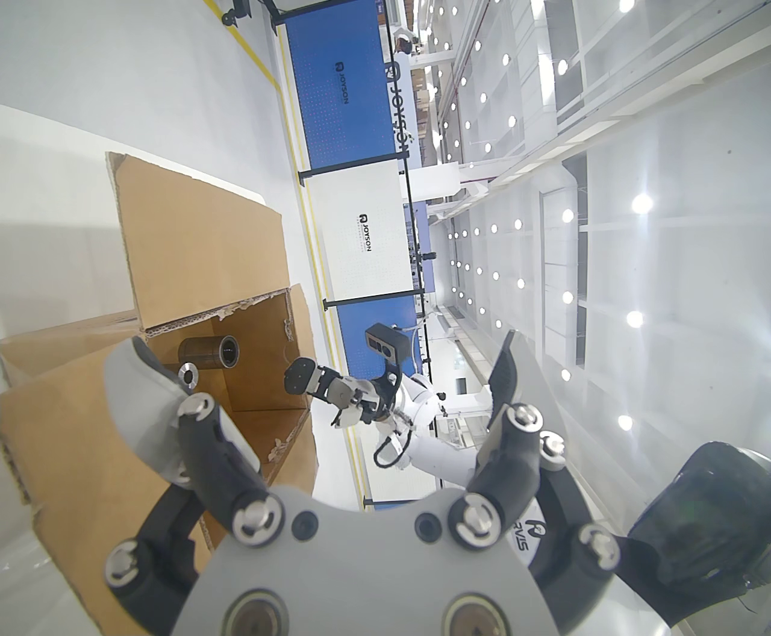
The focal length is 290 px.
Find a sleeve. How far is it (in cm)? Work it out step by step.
Position in the image: (210, 353)
Opposite edges: (207, 336), (209, 369)
Size in the image = sqrt((209 - 207)^2 + (369 - 336)^2) = 33 px
Real size: about 5.2 cm
Depth = focal length * real size / size in the image = 290 * 5.2 / 33 = 45.7 cm
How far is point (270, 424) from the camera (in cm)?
48.8
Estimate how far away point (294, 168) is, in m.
2.943
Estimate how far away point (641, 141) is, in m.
3.352
